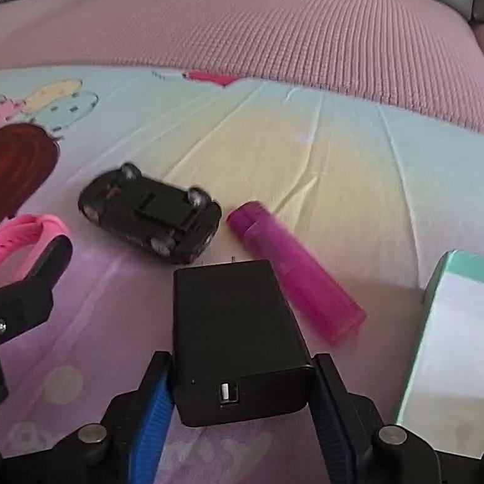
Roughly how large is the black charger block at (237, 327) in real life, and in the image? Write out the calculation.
True span ≈ 5.6 cm
Edge pixels: (231, 263), (247, 419)
Span in pixels = √((247 - 231)² + (419 - 263)²) = 157 px
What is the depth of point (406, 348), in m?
0.15
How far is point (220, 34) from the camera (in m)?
0.36
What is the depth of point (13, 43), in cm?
46.4
